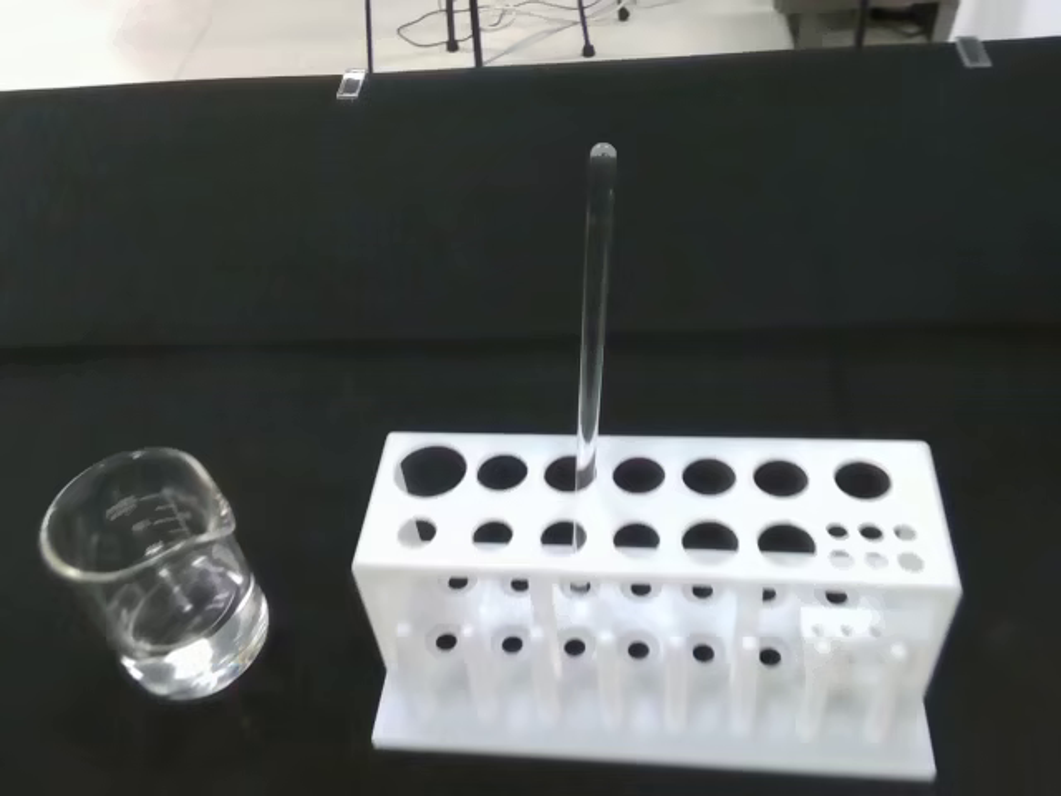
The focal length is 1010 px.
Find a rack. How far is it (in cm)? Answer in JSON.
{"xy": [663, 564], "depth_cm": 38.2}
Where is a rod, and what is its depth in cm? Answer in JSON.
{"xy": [592, 315], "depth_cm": 34.4}
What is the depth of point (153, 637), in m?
0.437
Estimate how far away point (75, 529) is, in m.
0.426
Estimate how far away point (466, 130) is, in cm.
78.7
